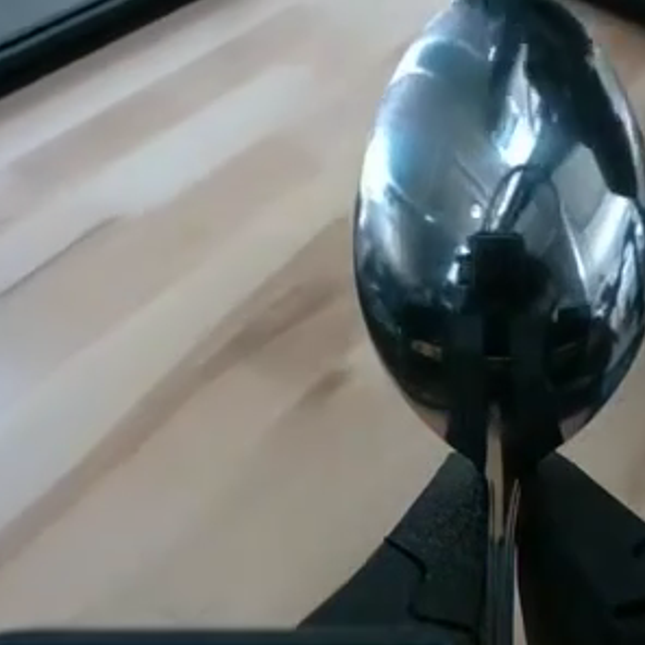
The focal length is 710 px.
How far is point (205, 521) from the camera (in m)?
0.254
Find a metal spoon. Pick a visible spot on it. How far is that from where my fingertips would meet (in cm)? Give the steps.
Where the fingertips would meet: at (490, 479), depth ~ 11.0 cm
Metal spoon: at (508, 197), depth ~ 8.4 cm
Forward = object depth - fingertip depth = 8.4 - 11.0 = -2.6 cm
Right of the fingertips ~ 0.0 cm
Down from the fingertips ~ -3.8 cm
Total distance = sqrt(forward**2 + right**2 + down**2) = sqrt((-2.6)**2 + 0.0**2 + (-3.8)**2) = 4.6 cm
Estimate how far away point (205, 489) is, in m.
0.262
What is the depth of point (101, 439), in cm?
27.3
